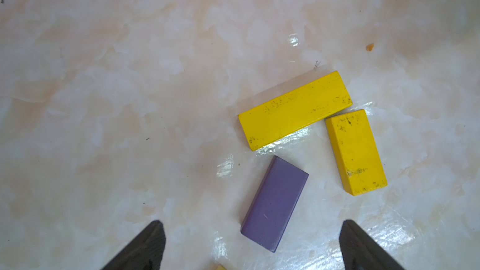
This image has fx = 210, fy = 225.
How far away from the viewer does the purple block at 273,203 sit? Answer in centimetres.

15.7 centimetres

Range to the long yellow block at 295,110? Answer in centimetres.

16.6 centimetres

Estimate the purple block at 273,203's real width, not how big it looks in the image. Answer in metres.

0.031 metres

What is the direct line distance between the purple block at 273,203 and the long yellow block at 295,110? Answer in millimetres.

69 millimetres

